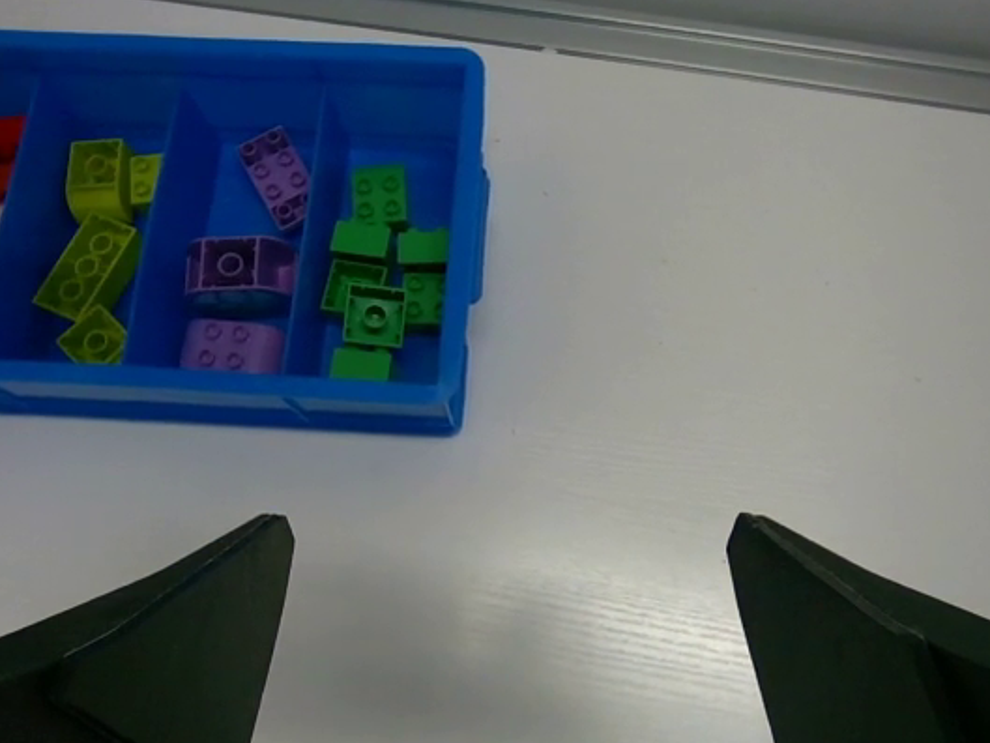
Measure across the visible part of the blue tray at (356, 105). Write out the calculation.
Physical span ≈ 26.5 cm
Endpoints: (0, 224), (484, 243)
Span in pixels = √((484 − 0)² + (243 − 224)²) = 484 px
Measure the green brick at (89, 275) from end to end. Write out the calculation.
Physical span ≈ 6.3 cm
Endpoints: (65, 315), (122, 225)
Span in pixels = √((122 − 65)² + (315 − 225)²) = 107 px
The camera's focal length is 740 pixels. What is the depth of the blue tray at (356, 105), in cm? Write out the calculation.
Distance = focal length × physical span / span in pixels = 740 × 26.5 / 484 = 40.5 cm
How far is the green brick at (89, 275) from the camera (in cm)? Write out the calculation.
Distance = focal length × physical span / span in pixels = 740 × 6.3 / 107 = 43.6 cm
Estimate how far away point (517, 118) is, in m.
0.477
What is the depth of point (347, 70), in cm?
39.7
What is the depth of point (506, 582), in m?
0.400
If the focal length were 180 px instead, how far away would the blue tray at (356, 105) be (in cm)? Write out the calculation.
Distance = focal length × physical span / span in pixels = 180 × 26.5 / 484 = 9.9 cm
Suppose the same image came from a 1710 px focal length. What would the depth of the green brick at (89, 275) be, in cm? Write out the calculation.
Distance = focal length × physical span / span in pixels = 1710 × 6.3 / 107 = 100.7 cm
